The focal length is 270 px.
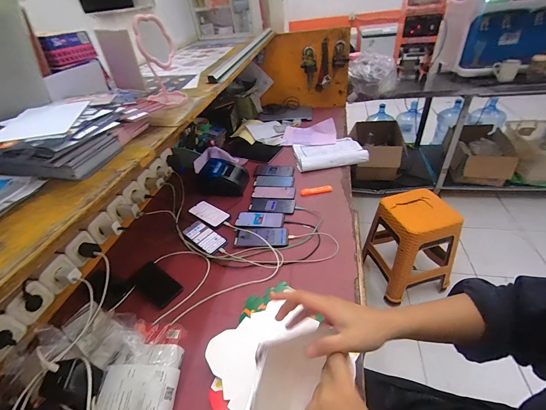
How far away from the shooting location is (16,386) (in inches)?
20.26

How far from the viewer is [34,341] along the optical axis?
562 mm

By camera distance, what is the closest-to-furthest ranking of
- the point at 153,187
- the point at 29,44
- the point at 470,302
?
the point at 470,302, the point at 29,44, the point at 153,187

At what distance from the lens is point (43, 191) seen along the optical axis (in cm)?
40.1

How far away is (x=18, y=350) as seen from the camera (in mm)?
535

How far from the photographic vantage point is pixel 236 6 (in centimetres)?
138.5

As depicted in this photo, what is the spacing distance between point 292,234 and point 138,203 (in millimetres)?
530

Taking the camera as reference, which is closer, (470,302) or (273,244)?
(470,302)

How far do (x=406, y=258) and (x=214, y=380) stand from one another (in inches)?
44.83

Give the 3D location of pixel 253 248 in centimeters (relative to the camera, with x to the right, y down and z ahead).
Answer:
(-5.8, 13.2, 81.8)

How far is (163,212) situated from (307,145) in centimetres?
77.4

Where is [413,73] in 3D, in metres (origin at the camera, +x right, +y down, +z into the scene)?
(1.233, -1.156, 2.334)

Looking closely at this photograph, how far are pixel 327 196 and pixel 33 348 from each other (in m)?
0.903

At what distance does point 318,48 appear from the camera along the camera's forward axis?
1603 millimetres

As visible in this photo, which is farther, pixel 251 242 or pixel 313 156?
pixel 313 156

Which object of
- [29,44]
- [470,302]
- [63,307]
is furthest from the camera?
[63,307]

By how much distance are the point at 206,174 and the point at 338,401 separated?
3.298ft

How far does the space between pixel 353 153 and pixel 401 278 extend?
2.397 ft

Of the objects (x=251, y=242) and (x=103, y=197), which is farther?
(x=251, y=242)

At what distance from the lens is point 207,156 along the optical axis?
48.68 inches

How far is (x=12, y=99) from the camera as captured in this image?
50.1 cm

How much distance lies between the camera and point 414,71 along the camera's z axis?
7.601 ft

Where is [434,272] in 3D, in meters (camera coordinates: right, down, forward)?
(0.879, 0.366, 1.450)
